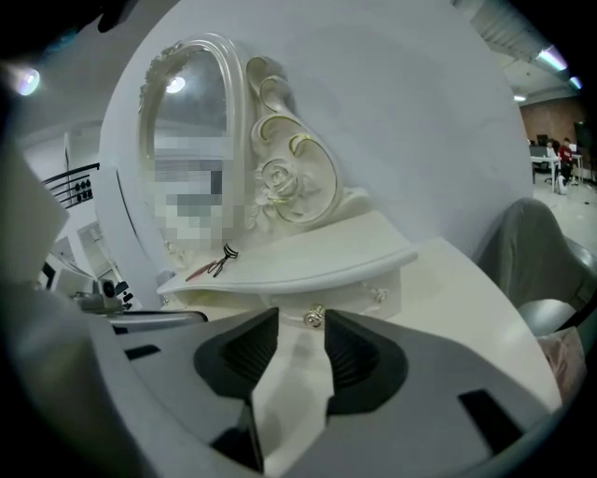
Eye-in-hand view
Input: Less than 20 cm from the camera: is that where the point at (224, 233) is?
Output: No
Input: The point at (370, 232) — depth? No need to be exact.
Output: About 14 cm
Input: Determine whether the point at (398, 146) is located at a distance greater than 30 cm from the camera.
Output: No
